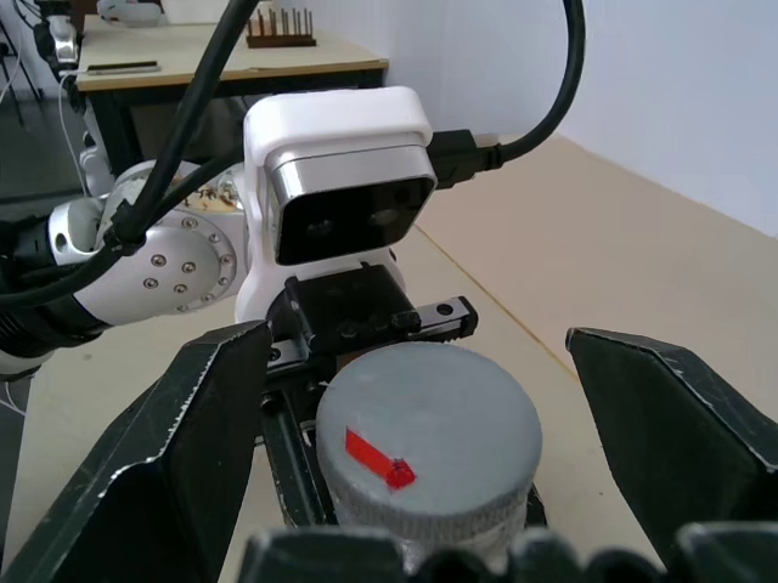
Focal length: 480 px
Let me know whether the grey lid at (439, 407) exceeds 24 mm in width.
Yes.
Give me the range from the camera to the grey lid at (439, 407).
103 mm from the camera.
